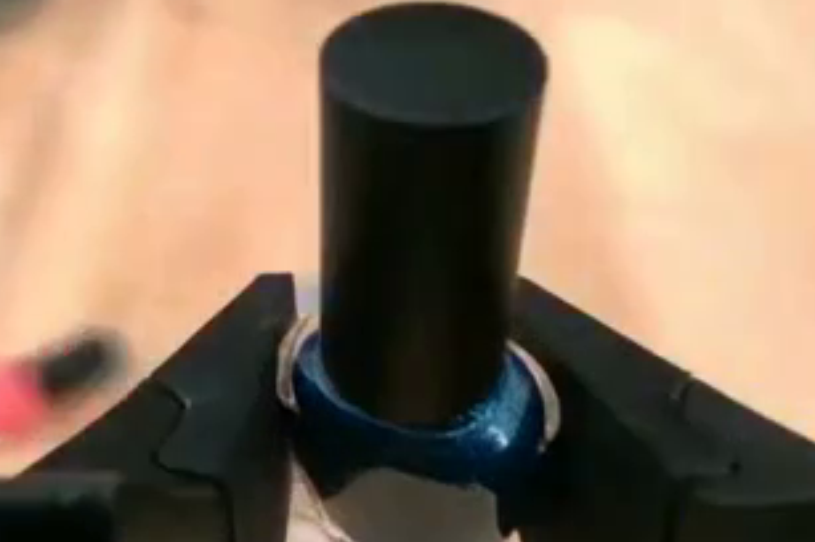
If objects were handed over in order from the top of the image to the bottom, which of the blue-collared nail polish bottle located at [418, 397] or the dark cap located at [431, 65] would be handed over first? the dark cap
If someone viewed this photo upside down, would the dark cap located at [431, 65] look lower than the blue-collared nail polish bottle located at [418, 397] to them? yes
